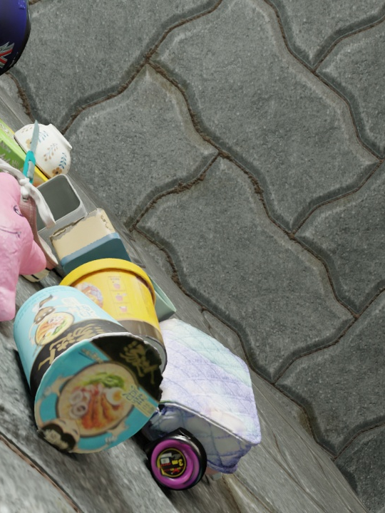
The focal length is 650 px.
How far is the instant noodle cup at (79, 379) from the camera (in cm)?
55.1
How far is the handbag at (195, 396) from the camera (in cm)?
77.3
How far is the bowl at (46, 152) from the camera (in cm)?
112.6
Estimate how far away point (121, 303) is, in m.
0.664
